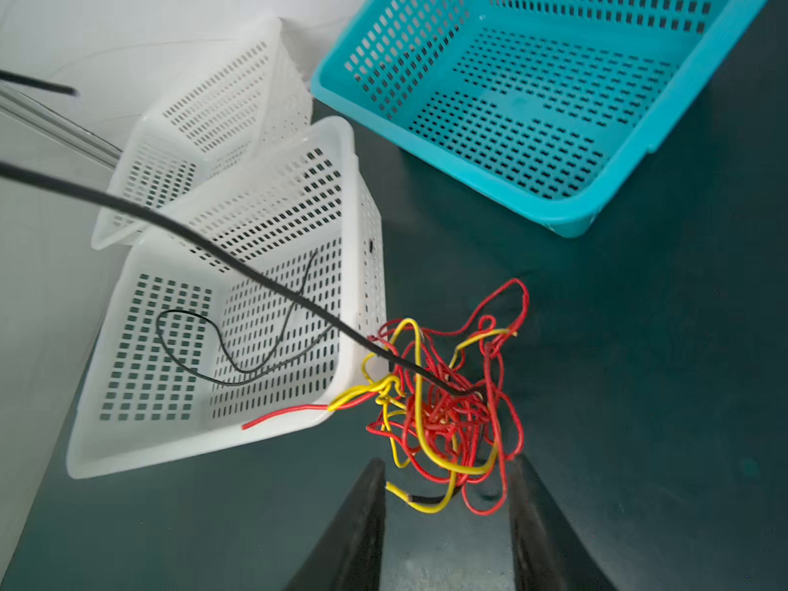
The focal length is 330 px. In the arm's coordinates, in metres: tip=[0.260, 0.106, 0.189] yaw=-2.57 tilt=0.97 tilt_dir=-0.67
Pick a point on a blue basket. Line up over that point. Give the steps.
Blue basket: at (533, 95)
Spot straight below the gripper: (548, 464)
Gap right in the image ≈ 0.028 m (as if seen from straight overhead; perspective puts the point's pixel left of the landing spot)
Gap up in the image ≈ 0.343 m
Image right, in the arm's axes = (cos(yaw), sin(yaw)) = (cos(-2.57), sin(-2.57)) = (-0.841, -0.541)
Image up, in the arm's axes = (-sin(yaw), cos(yaw)) = (0.541, -0.841)
Move = gap right × image right + gap up × image up = 0.028 × (-0.841, -0.541) + 0.343 × (0.541, -0.841) = (0.162, -0.304) m
New position = tip + move = (0.260, 0.106) + (0.162, -0.304) = (0.422, -0.198) m
Distance to move = √(0.162² + (-0.304)²) = 0.344 m
Lined up before moving (within 0.02 m)? 0.344 ≥ 0.02, so no
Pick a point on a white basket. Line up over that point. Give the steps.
White basket: at (289, 206)
Spot straight below the gripper: (548, 464)
Gap right in the image ≈ -0.256 m
Gap up in the image ≈ 0.254 m
Image right, in the arm's axes = (cos(yaw), sin(yaw)) = (cos(-2.57), sin(-2.57)) = (-0.841, -0.541)
Image up, in the arm's axes = (-sin(yaw), cos(yaw)) = (0.541, -0.841)
Move = gap right × image right + gap up × image up = -0.256 × (-0.841, -0.541) + 0.254 × (0.541, -0.841) = (0.353, -0.075) m
New position = tip + move = (0.260, 0.106) + (0.353, -0.075) = (0.613, 0.031) m
Distance to move = √(0.353² + (-0.075)²) = 0.361 m
Lined up before moving (within 0.02 m)? 0.361 ≥ 0.02, so no
